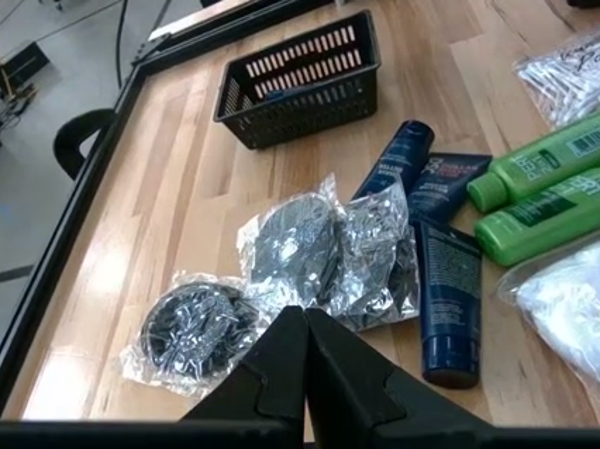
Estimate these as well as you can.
- how far till the fingertips are even with the silvery packets at x=288, y=268
No need to be exact.
- about 20cm
- hand lined up w/ the silvery packets at x=288, y=268 to within 2.7cm? Yes or no?
- no
